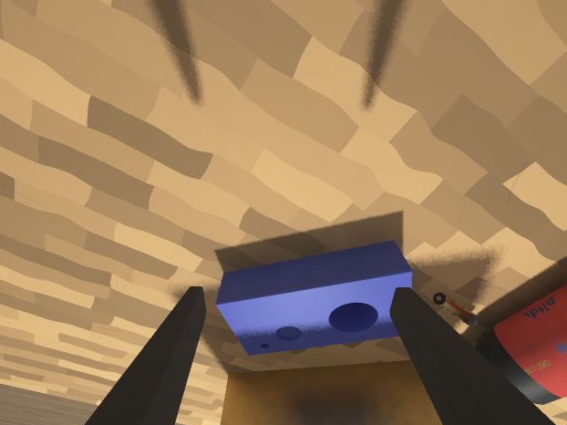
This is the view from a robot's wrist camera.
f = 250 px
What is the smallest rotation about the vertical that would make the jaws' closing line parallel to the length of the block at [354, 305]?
about 16°
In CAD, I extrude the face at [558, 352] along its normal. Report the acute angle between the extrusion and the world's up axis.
about 59°
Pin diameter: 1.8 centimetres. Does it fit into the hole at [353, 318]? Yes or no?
yes
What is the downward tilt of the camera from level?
about 58°
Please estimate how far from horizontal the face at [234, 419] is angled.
about 90°
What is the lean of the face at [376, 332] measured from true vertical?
about 90°
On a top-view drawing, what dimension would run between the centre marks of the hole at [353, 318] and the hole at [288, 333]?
about 4.8 centimetres
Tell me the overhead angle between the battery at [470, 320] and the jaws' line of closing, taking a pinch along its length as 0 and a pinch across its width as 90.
about 36°
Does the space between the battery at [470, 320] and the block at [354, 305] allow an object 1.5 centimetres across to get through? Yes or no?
yes
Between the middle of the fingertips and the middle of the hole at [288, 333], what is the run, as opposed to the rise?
about 9.1 centimetres
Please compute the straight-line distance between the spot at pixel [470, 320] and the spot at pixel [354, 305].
about 9.5 centimetres
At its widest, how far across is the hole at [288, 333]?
about 1.9 centimetres
